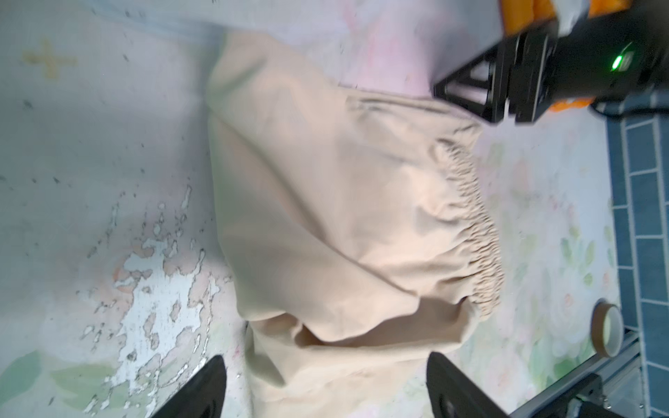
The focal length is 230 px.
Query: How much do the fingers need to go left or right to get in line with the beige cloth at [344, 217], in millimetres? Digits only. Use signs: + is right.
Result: 15
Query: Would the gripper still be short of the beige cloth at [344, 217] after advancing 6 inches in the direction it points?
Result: No.
